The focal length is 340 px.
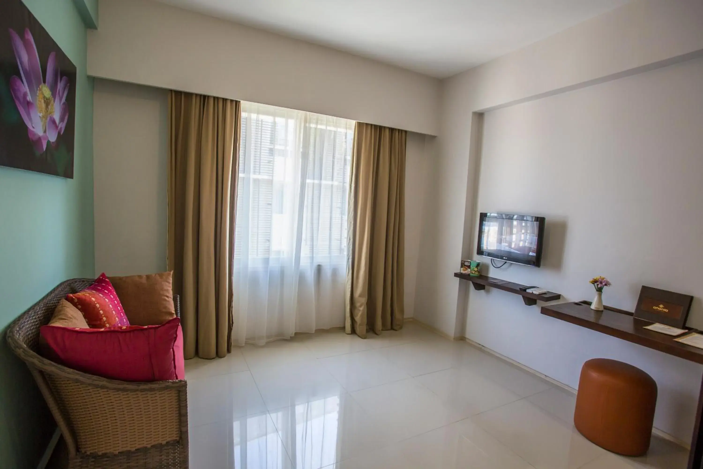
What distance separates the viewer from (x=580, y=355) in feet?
8.66

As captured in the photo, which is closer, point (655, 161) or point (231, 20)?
point (655, 161)

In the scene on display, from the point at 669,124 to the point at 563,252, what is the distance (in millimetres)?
1076

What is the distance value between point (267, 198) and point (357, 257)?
1121mm

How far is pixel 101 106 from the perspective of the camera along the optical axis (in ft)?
8.52

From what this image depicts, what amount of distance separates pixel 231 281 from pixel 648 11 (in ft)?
11.8

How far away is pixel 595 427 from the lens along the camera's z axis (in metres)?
2.09

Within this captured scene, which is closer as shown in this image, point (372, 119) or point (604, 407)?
point (604, 407)

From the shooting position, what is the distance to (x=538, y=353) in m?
2.93

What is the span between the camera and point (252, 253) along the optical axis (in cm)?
319

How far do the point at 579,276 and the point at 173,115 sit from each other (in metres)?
3.45

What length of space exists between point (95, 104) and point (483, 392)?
3.69 metres

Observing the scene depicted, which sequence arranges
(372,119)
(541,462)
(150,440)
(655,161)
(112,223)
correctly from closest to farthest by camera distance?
(150,440) < (541,462) < (655,161) < (112,223) < (372,119)

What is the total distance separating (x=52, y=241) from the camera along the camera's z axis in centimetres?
184

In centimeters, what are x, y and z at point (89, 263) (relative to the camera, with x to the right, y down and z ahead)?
(-195, 22, 253)

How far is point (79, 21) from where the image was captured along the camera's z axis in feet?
7.25

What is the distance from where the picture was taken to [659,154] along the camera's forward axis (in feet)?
7.38

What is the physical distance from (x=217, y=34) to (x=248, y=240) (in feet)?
5.65

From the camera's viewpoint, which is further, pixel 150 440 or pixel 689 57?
pixel 689 57

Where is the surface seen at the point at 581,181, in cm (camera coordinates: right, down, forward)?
(179, -41, 264)

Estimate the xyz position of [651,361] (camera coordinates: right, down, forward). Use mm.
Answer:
(1986, 838, 2256)

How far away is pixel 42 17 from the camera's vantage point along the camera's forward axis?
161 cm

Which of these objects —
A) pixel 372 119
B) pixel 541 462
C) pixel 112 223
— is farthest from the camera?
pixel 372 119
